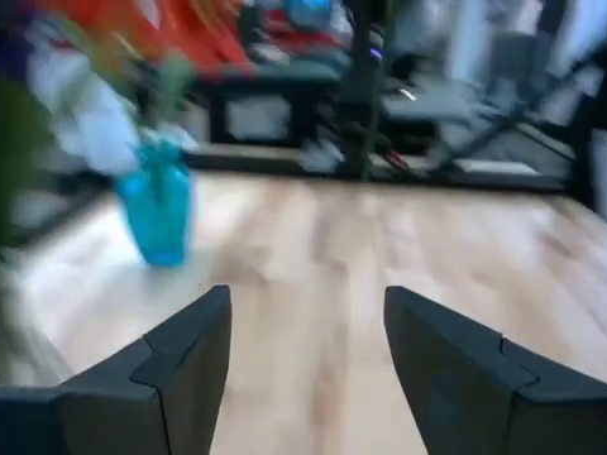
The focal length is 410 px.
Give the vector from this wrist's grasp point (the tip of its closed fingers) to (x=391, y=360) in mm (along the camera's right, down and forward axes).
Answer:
(65, 82, 208)

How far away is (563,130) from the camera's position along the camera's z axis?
64.9cm

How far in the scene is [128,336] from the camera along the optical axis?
12.77 inches

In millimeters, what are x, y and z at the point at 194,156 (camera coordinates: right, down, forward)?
(-204, -132, 747)

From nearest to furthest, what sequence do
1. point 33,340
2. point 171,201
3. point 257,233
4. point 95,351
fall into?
1. point 33,340
2. point 95,351
3. point 171,201
4. point 257,233

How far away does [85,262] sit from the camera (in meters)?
0.426

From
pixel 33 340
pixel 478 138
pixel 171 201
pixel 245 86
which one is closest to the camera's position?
pixel 33 340

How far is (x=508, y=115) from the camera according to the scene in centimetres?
64.1

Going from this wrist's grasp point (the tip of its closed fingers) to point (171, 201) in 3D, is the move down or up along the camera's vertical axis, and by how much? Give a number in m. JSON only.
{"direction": "up", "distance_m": 0.046}

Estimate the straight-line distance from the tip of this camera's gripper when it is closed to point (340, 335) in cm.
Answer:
24.5

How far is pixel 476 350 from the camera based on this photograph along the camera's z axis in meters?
0.072

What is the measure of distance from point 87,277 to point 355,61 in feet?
1.587

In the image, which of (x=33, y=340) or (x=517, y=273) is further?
(x=517, y=273)

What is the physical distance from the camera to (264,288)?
1.316 feet

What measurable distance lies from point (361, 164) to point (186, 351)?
652 mm

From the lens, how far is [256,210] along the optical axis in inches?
22.93

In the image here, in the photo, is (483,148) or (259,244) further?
(483,148)

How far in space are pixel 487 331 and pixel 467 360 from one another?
1.2 cm

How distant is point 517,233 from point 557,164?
21.2 centimetres

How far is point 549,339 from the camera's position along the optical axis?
353 mm

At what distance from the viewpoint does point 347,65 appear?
25.11 inches

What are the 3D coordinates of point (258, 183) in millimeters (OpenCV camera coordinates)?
(-77, -73, 688)

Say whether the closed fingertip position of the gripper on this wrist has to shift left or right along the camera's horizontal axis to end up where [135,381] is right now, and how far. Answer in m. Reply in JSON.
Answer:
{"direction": "left", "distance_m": 0.026}

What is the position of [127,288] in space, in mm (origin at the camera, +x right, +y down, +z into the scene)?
(-172, 60, 385)

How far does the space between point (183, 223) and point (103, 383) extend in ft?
1.207

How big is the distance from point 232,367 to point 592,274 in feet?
1.309

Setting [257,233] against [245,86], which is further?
[245,86]
